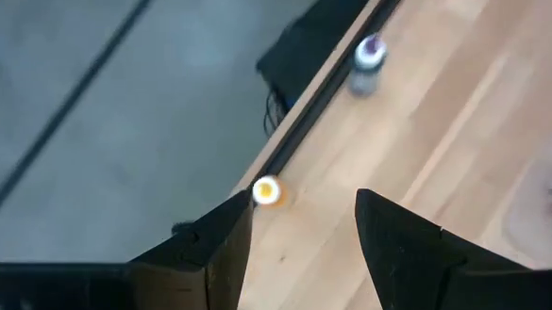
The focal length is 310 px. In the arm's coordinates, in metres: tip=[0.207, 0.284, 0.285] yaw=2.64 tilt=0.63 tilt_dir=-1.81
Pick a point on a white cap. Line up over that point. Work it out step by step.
White cap: pixel (267, 188)
Spot straight below the gripper: (332, 220)
Offset right in the picture ≈ -0.062 m
Offset up in the picture ≈ 0.030 m
Picture right, in the arm's axes = (cos(yaw), sin(yaw)) = (cos(2.64), sin(2.64)) = (-0.877, 0.481)
Picture up, in the arm's axes = (-sin(yaw), cos(yaw)) = (-0.481, -0.877)
Move = offset right × picture right + offset up × picture up = -0.062 × (-0.877, 0.481) + 0.030 × (-0.481, -0.877) = (0.040, -0.056) m
Target = tip + move = (0.207, 0.284) + (0.040, -0.056) = (0.247, 0.228) m
Length of the move = √(0.040² + (-0.056)²) = 0.069 m
Lined up before moving (within 0.02 m)? 0.069 ≥ 0.02, so no
